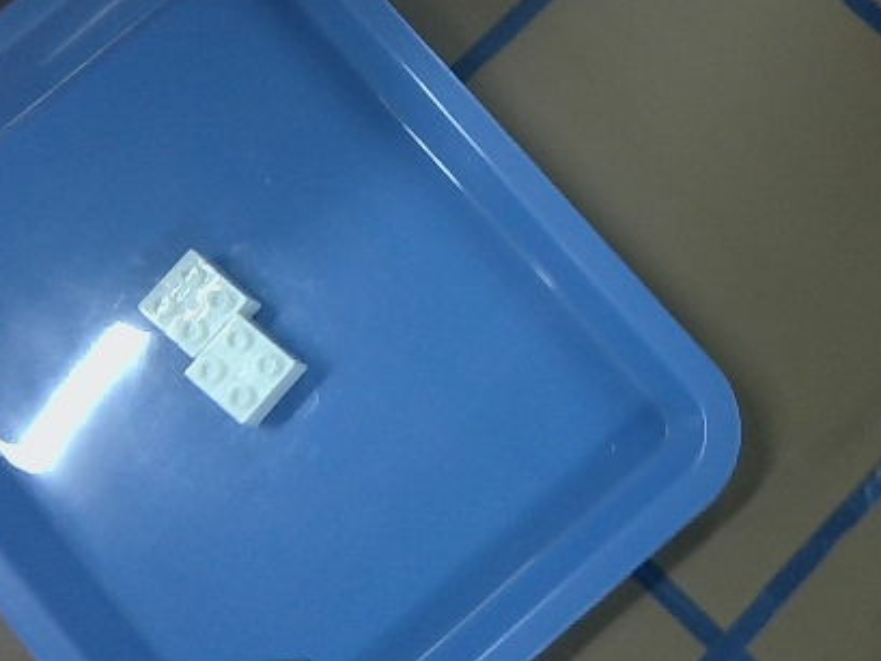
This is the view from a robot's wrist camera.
From the viewpoint of this photo, the tray seen at <502, 423> is 408 mm away.
The real width of the block seen at <244, 373> is roughly 35 mm.
